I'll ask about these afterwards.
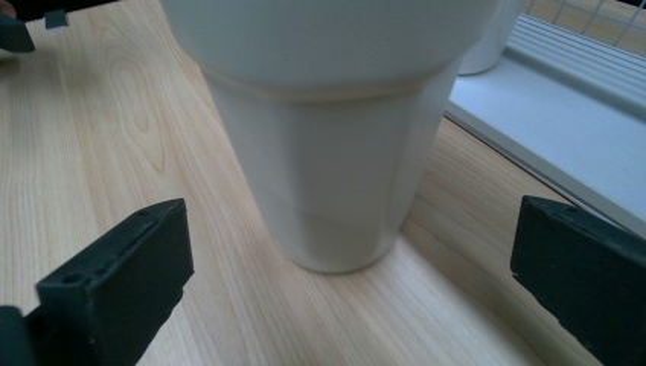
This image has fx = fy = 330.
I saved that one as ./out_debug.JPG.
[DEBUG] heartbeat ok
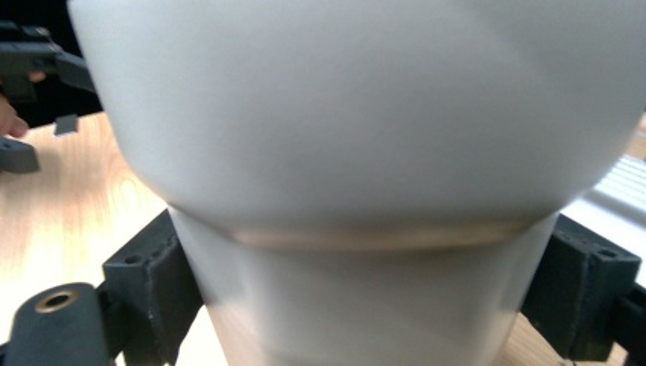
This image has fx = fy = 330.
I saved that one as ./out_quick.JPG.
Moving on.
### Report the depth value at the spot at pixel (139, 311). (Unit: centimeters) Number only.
6.4

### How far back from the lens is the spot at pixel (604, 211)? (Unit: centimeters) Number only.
20.5

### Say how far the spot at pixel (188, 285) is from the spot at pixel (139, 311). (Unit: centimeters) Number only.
1.2

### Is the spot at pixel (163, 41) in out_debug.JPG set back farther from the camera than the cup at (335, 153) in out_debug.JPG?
Yes

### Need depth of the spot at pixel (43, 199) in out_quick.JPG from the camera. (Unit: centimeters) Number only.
26.3

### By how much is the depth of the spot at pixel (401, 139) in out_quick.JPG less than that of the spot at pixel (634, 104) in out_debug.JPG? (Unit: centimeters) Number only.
17.1

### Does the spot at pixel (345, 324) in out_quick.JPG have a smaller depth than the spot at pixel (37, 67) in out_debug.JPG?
Yes

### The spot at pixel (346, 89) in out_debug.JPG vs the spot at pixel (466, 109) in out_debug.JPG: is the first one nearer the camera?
Yes

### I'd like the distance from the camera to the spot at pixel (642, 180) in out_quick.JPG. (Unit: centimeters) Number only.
22.6

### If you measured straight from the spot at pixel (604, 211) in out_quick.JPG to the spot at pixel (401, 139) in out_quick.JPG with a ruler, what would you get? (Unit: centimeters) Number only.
23.5

